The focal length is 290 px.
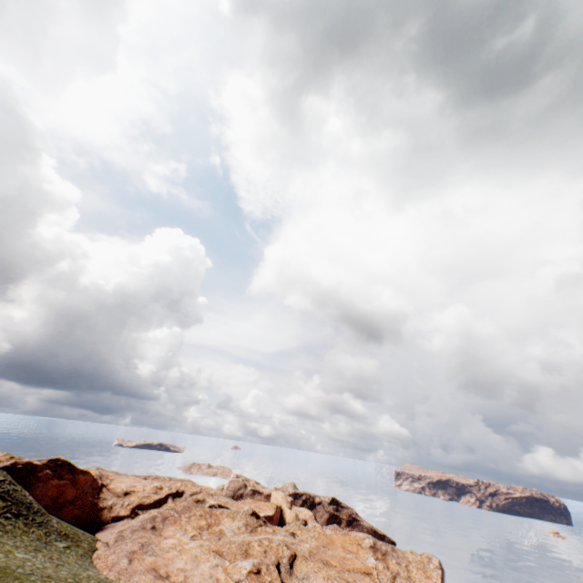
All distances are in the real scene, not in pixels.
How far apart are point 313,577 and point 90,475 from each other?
40561 mm

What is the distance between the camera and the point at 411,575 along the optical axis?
5466cm

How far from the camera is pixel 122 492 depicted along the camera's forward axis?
2442 inches

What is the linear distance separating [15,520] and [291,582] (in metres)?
30.8

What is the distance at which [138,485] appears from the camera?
68.2 metres

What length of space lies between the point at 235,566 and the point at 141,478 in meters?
56.5

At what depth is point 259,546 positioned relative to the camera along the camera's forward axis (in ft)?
127

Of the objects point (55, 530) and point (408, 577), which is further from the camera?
point (408, 577)

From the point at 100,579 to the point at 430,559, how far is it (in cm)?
6218

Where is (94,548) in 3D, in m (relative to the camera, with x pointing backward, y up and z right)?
(-34.00, -30.02, -23.00)

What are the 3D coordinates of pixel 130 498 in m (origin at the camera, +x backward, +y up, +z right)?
(-59.78, -42.50, -32.97)

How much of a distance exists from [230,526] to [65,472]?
2849cm

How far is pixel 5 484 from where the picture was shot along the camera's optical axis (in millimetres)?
32281

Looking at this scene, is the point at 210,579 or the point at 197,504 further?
the point at 197,504

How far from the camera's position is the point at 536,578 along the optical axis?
7925 centimetres

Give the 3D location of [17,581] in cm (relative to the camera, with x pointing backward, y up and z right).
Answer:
(-1944, -1935, -1825)

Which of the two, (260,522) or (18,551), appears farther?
(260,522)

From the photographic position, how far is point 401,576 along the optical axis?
2120 inches

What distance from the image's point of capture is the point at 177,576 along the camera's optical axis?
3112 cm

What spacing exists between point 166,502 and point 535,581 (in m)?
97.8

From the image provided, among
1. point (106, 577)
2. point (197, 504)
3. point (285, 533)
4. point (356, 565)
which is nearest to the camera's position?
point (106, 577)

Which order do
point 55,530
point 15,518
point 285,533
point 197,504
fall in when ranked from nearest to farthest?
point 15,518 < point 55,530 < point 285,533 < point 197,504

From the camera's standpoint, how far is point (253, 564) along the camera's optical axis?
34.3 metres
